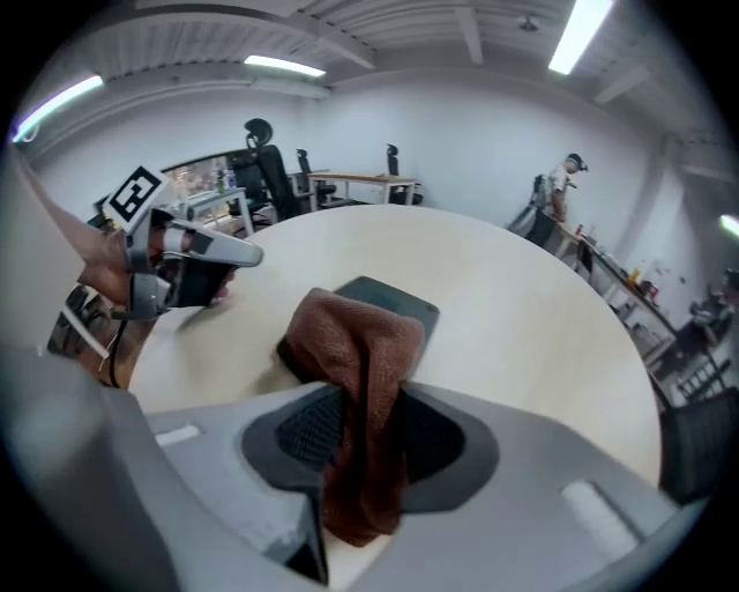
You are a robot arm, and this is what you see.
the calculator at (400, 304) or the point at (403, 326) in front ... the point at (403, 326)
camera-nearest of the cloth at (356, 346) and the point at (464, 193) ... the cloth at (356, 346)
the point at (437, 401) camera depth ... 6.1 centimetres
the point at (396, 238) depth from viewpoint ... 36.5 centimetres
